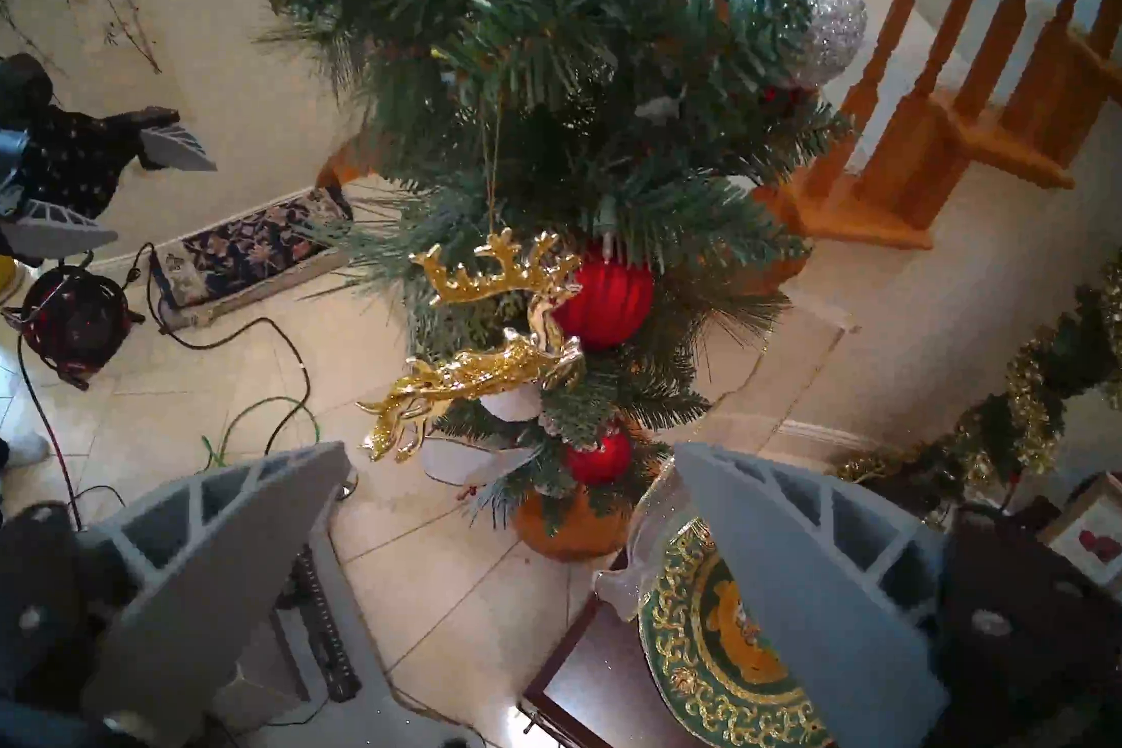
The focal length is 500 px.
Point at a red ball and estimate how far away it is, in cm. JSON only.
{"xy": [594, 465], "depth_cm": 48.7}
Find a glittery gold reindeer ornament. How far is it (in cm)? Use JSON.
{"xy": [540, 356], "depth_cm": 26.2}
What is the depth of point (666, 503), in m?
0.497
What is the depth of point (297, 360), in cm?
144.4
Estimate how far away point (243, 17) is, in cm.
124.2
